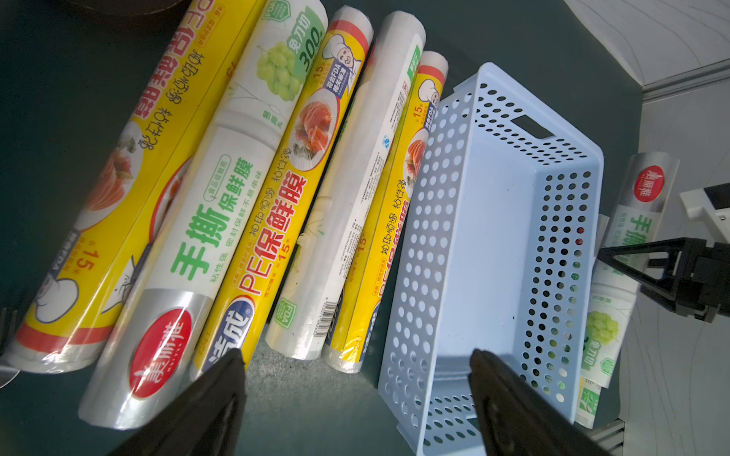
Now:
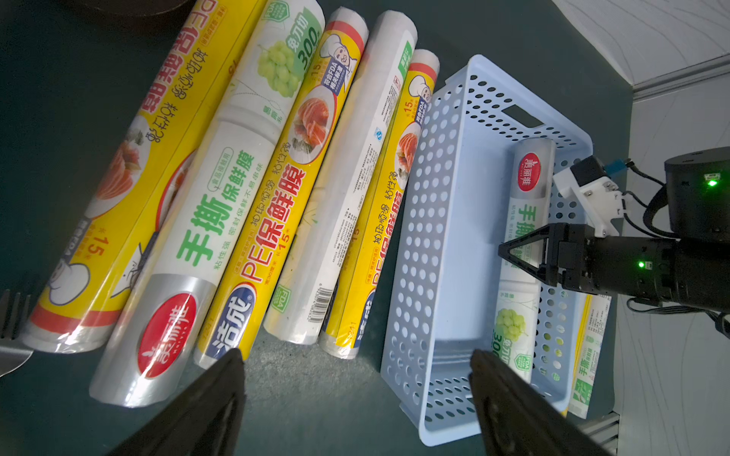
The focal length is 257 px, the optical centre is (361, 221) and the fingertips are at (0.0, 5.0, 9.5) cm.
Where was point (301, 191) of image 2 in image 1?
[302, 199]
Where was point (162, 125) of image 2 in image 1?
[155, 131]
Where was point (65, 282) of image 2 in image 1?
[52, 298]
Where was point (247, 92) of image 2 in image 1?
[245, 96]
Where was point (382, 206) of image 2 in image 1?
[390, 216]
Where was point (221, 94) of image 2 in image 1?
[218, 98]
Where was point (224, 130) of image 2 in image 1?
[221, 137]
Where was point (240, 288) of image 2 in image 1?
[238, 301]
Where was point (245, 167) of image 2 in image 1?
[244, 175]
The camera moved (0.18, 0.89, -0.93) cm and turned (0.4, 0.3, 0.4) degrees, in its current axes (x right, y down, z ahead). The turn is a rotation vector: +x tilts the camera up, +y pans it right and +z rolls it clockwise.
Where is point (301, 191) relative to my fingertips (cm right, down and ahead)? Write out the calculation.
Match in image 1: (302, 199)
Lens distortion: small
With the camera's turn undone = (302, 199) rotated by (-0.4, -0.3, -0.4) degrees = (300, 201)
Shift in y = 201 − 191 = 10 px
Pixels from centre = 201 − 221 = -20 px
Depth = (focal length × move down − pixels from centre × move ahead) / shift = (257 × 0.89 − (-20) × (-0.93)) / 10 = (228.73 − 18.6) / 10 = 210.13 / 10 = 21.0 cm
Right of the camera ≈ -4.9 cm
Down from the camera ≈ -2.3 cm
Offset = (right, down, depth) − fingertips = (-4.9, -2.3, 21.0) − (0.0, 5.0, 9.5) = (-4.9, -7.3, 11.5) cm
Between the fingers? no
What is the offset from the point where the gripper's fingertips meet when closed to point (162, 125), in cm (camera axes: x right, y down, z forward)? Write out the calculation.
Match in image 1: (155, 131)
Lens distortion: small
With the camera's turn undone = (155, 131) rotated by (-0.4, -0.3, -0.4) degrees = (153, 134)
Shift in x = 153 − 162 = -9 px, too small to triangulate
Depth ≈ 16.9 cm
Right of the camera ≈ -13.1 cm
Down from the camera ≈ -5.9 cm
Offset = (right, down, depth) − fingertips = (-13.1, -5.9, 16.9) − (0.0, 5.0, 9.5) = (-13.1, -10.9, 7.4) cm
Between the fingers? no
